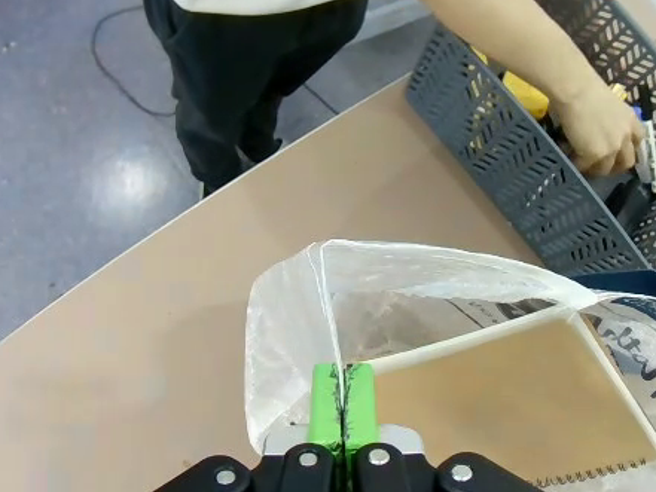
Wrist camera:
Is the separation between the spot at pixel (x=55, y=92) and the camera under 700 mm?
no
ok so the spot at pixel (x=153, y=165) and the basket near (x=469, y=122), which one is further away from the camera in this shot
the spot at pixel (x=153, y=165)
Figure out whether the spot at pixel (x=66, y=451) or the spot at pixel (x=284, y=27) is nearer the camera.
the spot at pixel (x=66, y=451)
Kindly provide the distance between the spot at pixel (x=58, y=141) and the basket near (x=469, y=122).
1213 mm
Is the spot at pixel (x=58, y=141) nearer the camera than the spot at pixel (x=208, y=298), or is it the reverse?
the spot at pixel (x=208, y=298)
Range to the spot at pixel (x=42, y=33)?
1371 mm
